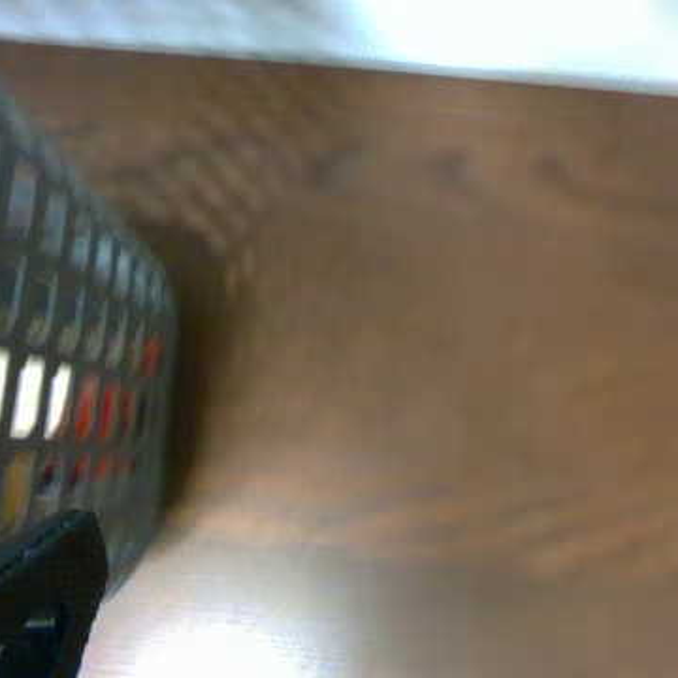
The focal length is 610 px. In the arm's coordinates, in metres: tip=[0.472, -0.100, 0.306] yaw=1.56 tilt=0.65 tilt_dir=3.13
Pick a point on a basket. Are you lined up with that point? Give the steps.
Basket: at (8, 319)
Where the gripper would land if lowered vertically: (432, 494)
Gap right in the image ≈ -0.153 m
Gap up in the image ≈ 0.065 m
Image right, in the arm's axes = (cos(yaw), sin(yaw)) = (cos(1.56), sin(1.56)) = (0.011, 1.000)
Image up, in the arm's axes = (-sin(yaw), cos(yaw)) = (-1.000, 0.011)
Move = gap right × image right + gap up × image up = -0.153 × (0.011, 1.000) + 0.065 × (-1.000, 0.011) = (-0.067, -0.152) m
New position = tip + move = (0.472, -0.100) + (-0.067, -0.152) = (0.405, -0.252) m
Length of the move = √((-0.067)² + (-0.152)²) = 0.166 m
Lined up (within 0.02 m)? 0.166 ≥ 0.02, so no
